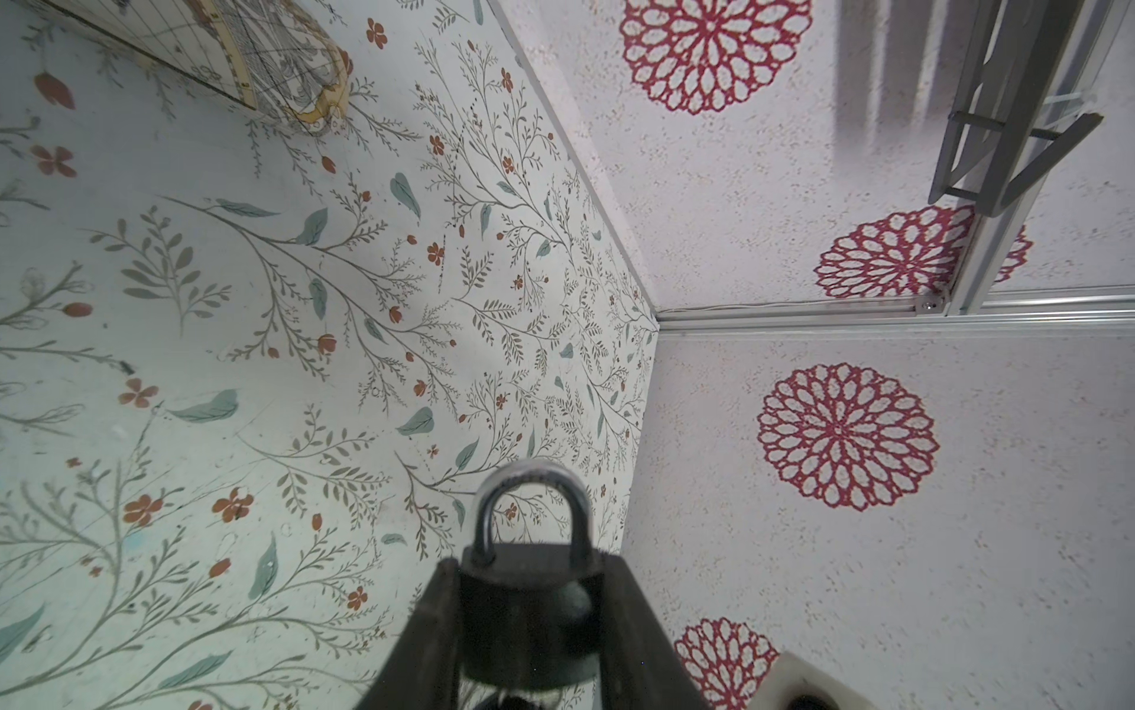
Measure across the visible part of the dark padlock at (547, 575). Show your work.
Actual size ≈ 3.0 cm
Endpoints: (459, 575), (602, 575)
Size in pixels = 602 − 459 = 143 px
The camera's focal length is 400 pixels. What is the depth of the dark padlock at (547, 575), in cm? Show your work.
Depth = focal length × actual size / size in pixels = 400 × 3.0 / 143 = 8.4 cm
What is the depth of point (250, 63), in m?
0.18
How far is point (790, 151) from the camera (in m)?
0.46
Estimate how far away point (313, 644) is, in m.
0.24
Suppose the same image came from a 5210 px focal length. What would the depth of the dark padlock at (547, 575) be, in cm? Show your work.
Depth = focal length × actual size / size in pixels = 5210 × 3.0 / 143 = 109.3 cm
